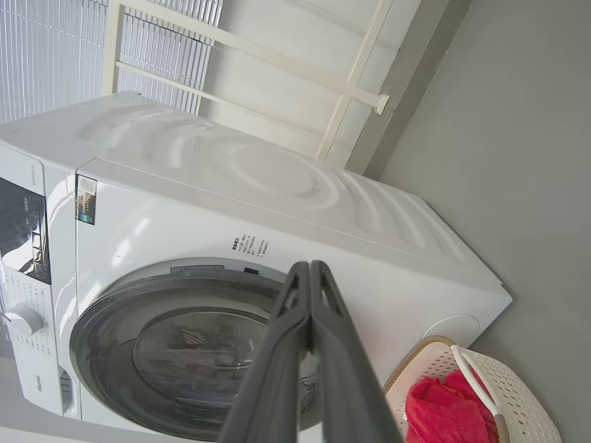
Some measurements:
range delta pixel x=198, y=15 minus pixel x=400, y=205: 44.4 cm
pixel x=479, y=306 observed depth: 50.8 cm
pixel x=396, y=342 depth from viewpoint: 53.3 cm
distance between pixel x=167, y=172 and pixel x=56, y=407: 56.8 cm
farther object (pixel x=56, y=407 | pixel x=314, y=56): Pixel x=314, y=56
